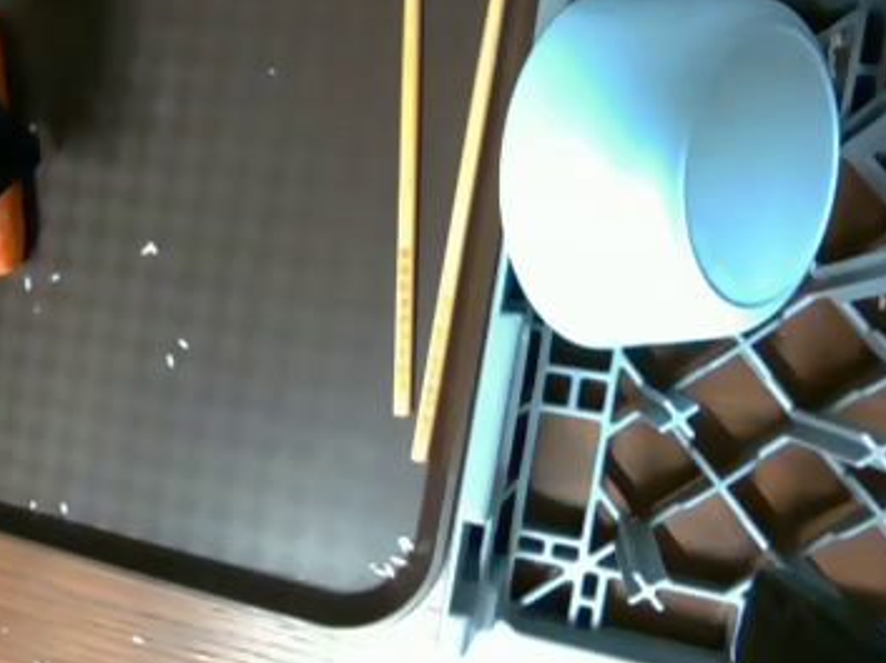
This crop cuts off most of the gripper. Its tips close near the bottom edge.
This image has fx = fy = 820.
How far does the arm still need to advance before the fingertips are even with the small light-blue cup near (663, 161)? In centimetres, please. 14.3cm
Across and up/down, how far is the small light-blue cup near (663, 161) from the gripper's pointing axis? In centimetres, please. right: 8.8cm, up: 2.6cm
